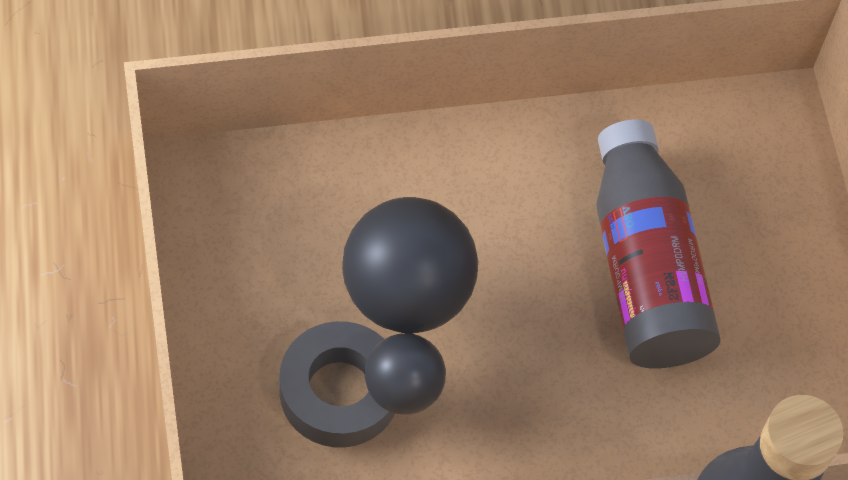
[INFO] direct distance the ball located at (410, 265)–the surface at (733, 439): 19.7cm
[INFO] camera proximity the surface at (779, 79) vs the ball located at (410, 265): the ball located at (410, 265)
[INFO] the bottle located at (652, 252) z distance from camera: 111.6cm
